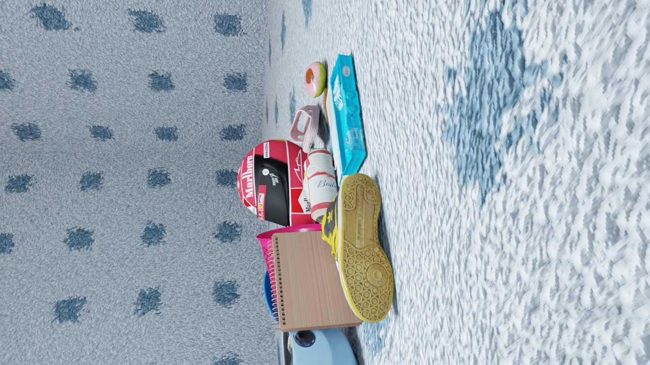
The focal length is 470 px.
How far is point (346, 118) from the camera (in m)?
0.925
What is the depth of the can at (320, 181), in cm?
108.1
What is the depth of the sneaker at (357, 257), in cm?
77.1
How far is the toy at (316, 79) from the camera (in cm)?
118.9
